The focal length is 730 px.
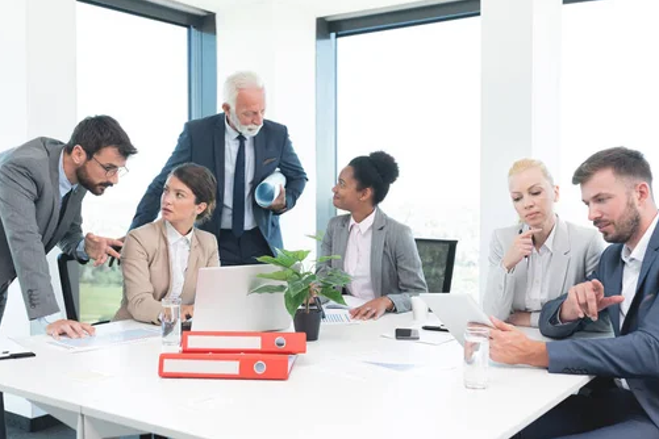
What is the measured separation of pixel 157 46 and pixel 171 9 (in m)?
0.30

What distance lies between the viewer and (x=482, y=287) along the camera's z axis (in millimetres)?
4681

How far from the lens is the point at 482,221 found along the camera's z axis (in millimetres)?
4556

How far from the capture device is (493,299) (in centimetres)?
279

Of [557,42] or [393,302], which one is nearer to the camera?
[393,302]

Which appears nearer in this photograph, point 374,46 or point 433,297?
point 433,297

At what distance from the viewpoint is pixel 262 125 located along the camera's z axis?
3.70m

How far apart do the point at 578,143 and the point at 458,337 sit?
2989 millimetres

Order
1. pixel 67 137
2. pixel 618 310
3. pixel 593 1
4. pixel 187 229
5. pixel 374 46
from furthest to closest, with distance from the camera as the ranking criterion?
pixel 374 46 > pixel 593 1 > pixel 67 137 > pixel 187 229 > pixel 618 310

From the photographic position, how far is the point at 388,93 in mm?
5730

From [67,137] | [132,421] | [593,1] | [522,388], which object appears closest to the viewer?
[132,421]

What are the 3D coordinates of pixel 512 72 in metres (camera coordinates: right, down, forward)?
(1.09, -0.87, 4.37)

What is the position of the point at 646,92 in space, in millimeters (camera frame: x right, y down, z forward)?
(1985, -795, 4613)

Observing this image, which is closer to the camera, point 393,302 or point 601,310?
point 601,310

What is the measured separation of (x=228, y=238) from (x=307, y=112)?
2251mm

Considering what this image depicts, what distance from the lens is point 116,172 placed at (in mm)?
2714

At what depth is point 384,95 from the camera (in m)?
5.75

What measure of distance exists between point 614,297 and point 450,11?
3.50 meters

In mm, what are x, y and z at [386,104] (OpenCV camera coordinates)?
(444, -904, 5741)

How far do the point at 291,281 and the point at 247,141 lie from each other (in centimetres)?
148

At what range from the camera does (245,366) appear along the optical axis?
1.94 m

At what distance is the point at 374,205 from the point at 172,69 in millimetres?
2753

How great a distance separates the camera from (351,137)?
5.93m
